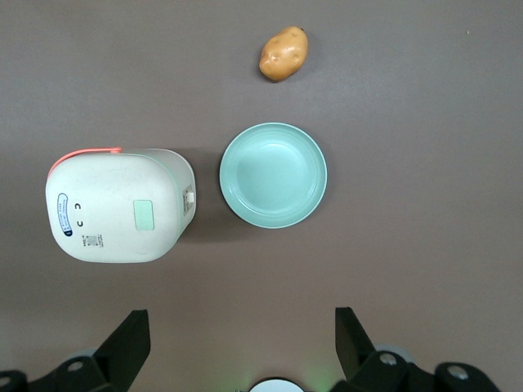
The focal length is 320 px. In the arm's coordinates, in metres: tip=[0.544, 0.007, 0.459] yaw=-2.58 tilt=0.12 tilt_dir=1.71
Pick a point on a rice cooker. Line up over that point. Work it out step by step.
Rice cooker: pixel (119, 205)
Spot straight below the gripper: (272, 168)
Error right in the image ≈ -0.208 m
Error up in the image ≈ -0.020 m
Image right, in the arm's axes = (cos(yaw), sin(yaw)) = (cos(-2.58), sin(-2.58)) = (-0.846, -0.533)
Image up, in the arm's axes = (-sin(yaw), cos(yaw)) = (0.533, -0.846)
Move = error right * image right + error up * image up = -0.208 * (-0.846, -0.533) + (-0.020) * (0.533, -0.846) = (0.165, 0.128) m
Target = tip + move = (0.544, 0.007) + (0.165, 0.128) = (0.709, 0.135) m
Length of the move = sqrt(0.165^2 + 0.128^2) = 0.209 m
Lined up to begin with (within 0.02 m)? 0.209 >= 0.02, so no
